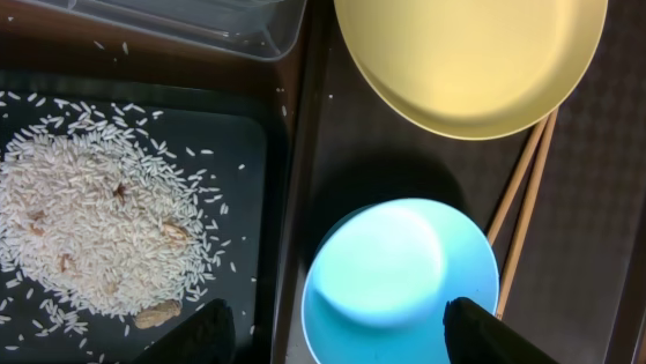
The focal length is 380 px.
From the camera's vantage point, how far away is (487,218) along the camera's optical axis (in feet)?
0.876

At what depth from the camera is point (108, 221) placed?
0.219 m

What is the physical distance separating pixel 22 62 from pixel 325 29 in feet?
0.545

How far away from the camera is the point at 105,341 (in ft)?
0.755

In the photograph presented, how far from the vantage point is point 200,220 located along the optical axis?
0.230 meters

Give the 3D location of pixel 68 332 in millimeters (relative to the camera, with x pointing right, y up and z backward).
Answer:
(-151, -89, -225)

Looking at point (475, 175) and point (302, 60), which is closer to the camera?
point (302, 60)

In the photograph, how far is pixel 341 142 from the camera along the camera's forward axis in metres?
0.240

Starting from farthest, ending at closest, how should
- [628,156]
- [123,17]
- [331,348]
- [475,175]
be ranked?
[628,156], [475,175], [331,348], [123,17]

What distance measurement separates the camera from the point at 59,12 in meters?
0.204

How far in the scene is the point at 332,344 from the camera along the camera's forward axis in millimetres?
234

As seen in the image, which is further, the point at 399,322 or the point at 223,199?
the point at 399,322

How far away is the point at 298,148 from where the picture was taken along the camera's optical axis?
23.5 centimetres

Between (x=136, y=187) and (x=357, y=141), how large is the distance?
0.135m

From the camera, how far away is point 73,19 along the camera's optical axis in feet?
0.676

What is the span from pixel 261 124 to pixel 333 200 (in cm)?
6.6

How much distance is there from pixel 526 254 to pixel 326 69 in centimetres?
20.1

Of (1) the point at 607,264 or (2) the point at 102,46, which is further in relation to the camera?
(1) the point at 607,264

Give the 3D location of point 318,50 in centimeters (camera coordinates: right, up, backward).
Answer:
(-0.3, 8.0, -22.9)

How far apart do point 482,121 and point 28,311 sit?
30.3cm

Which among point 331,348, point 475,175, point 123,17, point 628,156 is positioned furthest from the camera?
point 628,156

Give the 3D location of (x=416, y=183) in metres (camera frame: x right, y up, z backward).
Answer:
(0.064, -0.001, -0.253)

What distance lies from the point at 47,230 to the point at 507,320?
315 mm
